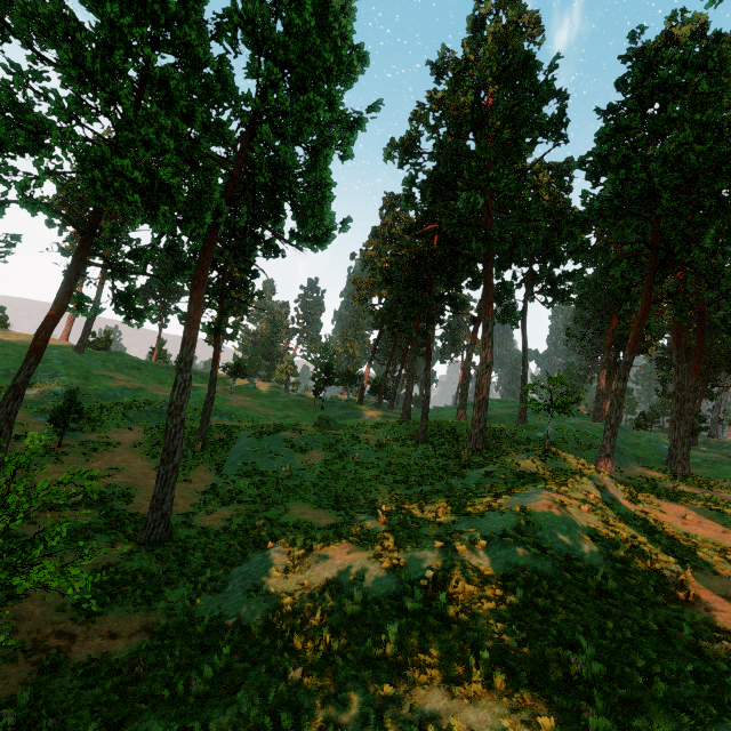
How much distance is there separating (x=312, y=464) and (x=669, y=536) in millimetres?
17334

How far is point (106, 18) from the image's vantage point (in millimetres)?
12672

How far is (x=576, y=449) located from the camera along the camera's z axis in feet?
99.2

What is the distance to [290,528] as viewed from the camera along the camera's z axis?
51.1 ft

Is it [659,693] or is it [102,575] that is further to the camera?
[102,575]

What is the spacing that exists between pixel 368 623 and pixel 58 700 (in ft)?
20.6

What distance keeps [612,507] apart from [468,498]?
552 cm

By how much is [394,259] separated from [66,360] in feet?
113

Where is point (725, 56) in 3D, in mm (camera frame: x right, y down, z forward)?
(19981, -17131, 20266)

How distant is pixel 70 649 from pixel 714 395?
79.2 meters

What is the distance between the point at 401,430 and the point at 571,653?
26565mm

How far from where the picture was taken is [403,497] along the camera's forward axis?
18.8m

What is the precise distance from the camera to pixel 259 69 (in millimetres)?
14891

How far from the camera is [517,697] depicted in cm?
583

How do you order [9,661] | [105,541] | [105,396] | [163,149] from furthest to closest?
1. [105,396]
2. [105,541]
3. [163,149]
4. [9,661]

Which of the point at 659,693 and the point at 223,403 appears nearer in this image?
the point at 659,693

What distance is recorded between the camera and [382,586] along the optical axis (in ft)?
32.9

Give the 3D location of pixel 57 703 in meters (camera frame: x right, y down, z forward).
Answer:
(-5.97, 6.55, 7.09)

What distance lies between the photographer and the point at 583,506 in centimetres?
1305

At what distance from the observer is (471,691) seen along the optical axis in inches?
242

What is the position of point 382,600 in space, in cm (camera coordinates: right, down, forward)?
(43, 613, 955)

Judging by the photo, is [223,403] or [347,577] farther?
[223,403]

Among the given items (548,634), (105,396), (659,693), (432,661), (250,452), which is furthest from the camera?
(105,396)
